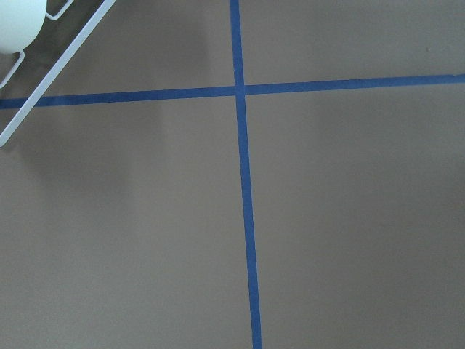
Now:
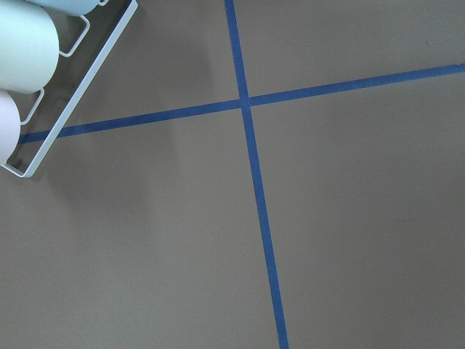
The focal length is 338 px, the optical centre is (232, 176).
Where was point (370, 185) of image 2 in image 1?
[357, 187]
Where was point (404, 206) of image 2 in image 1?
[388, 211]
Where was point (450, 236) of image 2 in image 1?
[430, 244]
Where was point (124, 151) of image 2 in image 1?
[107, 129]
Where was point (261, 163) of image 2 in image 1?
[251, 155]
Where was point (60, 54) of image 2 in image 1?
[46, 16]
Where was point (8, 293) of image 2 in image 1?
out of view
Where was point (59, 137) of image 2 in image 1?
[36, 106]
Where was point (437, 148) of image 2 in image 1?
[426, 156]
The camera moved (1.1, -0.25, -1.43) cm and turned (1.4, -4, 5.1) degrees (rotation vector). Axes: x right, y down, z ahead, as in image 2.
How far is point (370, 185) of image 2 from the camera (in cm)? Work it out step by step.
Match in image 1: (357, 187)
Lens distortion: small
With the camera's turn undone = (357, 187) rotated by (-1.4, 4, -5.1) degrees = (386, 183)
Parallax in x = 386 - 370 = 16 px
Pixels from centre = 386 - 232 = 154 px
Depth = (focal length × move right - pixels from centre × move ahead) / parallax = (338 × 1.1 - 154 × (-1.43)) / 16 = (371.8 - (-220.22)) / 16 = 592.02 / 16 = 37.0 cm
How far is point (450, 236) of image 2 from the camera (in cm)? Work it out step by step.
Match in image 1: (430, 244)
Lens distortion: small
With the camera's turn undone = (430, 244) rotated by (-1.4, 4, -5.1) degrees = (470, 236)
Parallax in x = 470 - 450 = 20 px
Pixels from centre = 470 - 232 = 238 px
Depth = (focal length × move right - pixels from centre × move ahead) / parallax = (338 × 1.1 - 238 × (-1.43)) / 20 = (371.8 - (-340.34)) / 20 = 712.14 / 20 = 35.6 cm
